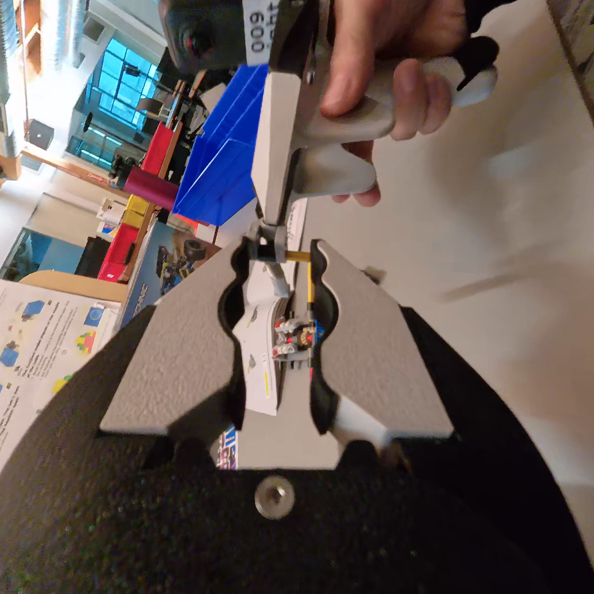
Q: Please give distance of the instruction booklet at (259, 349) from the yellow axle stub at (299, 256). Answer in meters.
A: About 0.231 meters.
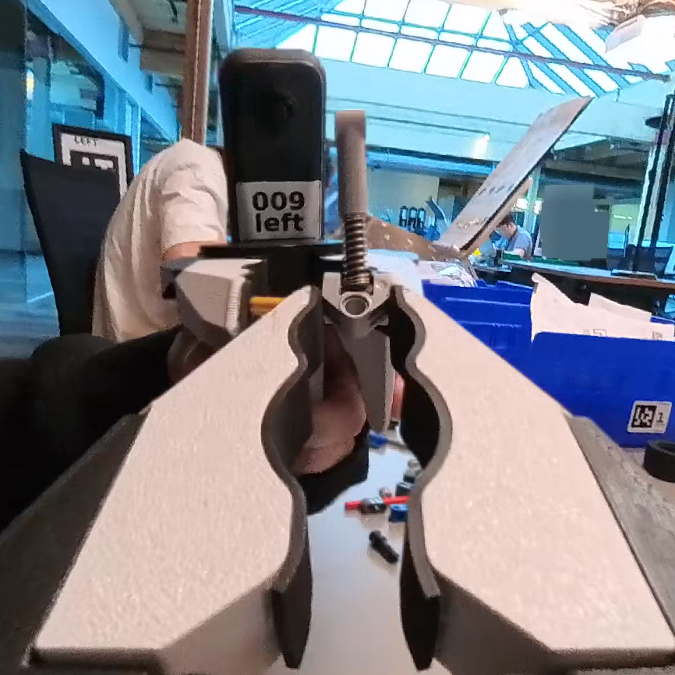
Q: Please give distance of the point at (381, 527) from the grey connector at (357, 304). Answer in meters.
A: About 0.246 meters.
